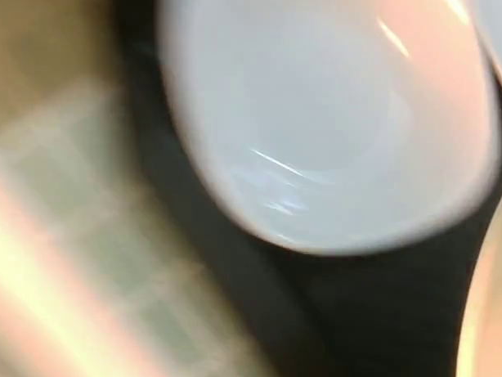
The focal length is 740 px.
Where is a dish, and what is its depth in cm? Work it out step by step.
Location: (329, 88)
Edges: (169, 100), (495, 100)
Size in pixels = 495 - 169 = 326 px
Real size ≈ 14.2 cm
Depth = focal length · real size / size in pixels = 740 · 14.2 / 326 = 32.2 cm
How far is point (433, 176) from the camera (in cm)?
32.8
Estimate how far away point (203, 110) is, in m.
0.31
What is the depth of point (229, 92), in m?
0.31
